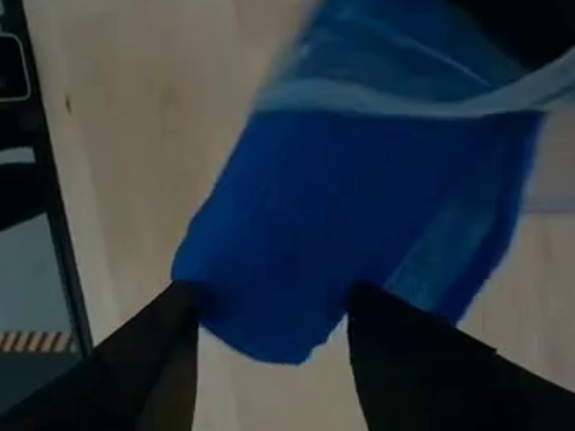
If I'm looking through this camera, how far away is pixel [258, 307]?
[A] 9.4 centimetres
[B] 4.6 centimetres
[A]
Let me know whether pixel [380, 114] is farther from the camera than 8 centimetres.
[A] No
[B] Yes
[B]
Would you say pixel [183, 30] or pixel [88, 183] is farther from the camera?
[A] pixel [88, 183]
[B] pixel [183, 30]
[A]
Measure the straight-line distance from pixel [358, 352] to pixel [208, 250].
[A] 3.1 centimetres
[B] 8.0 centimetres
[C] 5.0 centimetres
[A]
